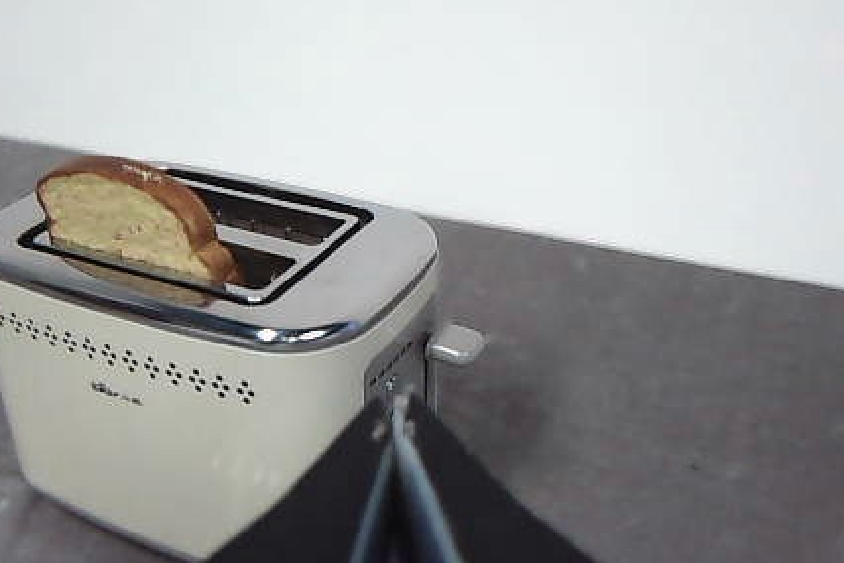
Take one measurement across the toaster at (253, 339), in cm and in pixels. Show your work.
Actual span ≈ 25.6 cm
Endpoints: (5, 405), (435, 292)
Span in pixels = √((435 − 5)² + (405 − 292)²) = 445 px
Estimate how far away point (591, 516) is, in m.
0.540
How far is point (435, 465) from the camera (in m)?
0.105
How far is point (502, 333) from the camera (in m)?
0.720
